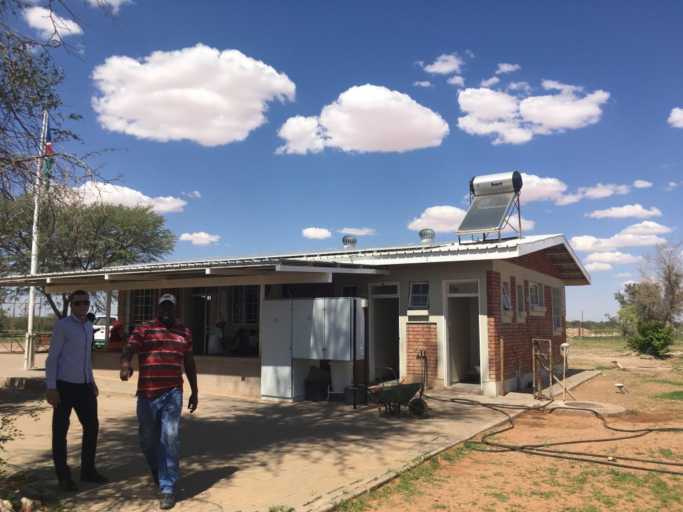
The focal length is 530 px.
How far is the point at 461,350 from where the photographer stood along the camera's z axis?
13641 mm

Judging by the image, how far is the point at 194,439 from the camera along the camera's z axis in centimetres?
751

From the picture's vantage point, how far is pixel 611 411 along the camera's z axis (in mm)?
9453

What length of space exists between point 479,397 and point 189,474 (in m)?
6.96

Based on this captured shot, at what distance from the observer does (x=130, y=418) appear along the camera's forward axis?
8.99 meters

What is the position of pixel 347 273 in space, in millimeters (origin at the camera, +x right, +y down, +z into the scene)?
(124, 371, 11531)

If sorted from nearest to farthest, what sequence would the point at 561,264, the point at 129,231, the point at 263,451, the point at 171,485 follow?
the point at 171,485 < the point at 263,451 < the point at 561,264 < the point at 129,231

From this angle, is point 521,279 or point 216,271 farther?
point 521,279

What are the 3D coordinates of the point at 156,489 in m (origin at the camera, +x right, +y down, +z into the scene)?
(-1.85, 2.33, 5.29)

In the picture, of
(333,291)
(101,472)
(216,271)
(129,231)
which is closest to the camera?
(101,472)

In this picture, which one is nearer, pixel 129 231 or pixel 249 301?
pixel 249 301

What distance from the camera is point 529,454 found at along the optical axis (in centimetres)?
691

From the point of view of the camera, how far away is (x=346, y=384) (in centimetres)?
1099

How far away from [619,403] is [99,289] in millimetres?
13733

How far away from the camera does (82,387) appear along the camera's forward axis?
5211 mm

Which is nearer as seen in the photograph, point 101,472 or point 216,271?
point 101,472

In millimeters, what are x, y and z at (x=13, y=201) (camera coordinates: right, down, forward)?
(-3388, -561, 5453)

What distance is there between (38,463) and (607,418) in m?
8.85

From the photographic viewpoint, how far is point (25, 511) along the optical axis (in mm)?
4441

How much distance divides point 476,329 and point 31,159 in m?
12.2

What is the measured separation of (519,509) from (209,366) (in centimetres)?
863

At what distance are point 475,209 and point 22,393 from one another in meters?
11.6

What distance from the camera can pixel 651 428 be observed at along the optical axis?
8406mm
